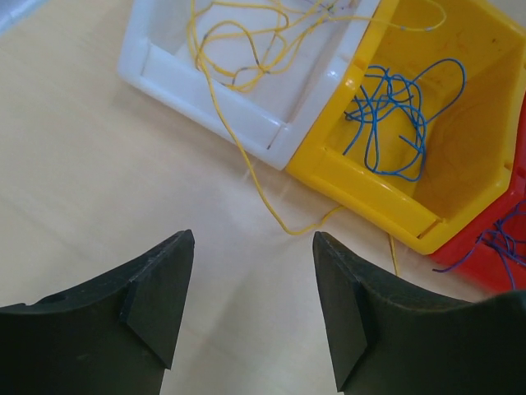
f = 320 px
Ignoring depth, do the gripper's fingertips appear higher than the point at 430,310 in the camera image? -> Yes.
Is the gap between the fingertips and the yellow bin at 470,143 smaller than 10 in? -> Yes.
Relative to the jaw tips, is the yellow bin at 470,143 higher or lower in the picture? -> Higher.
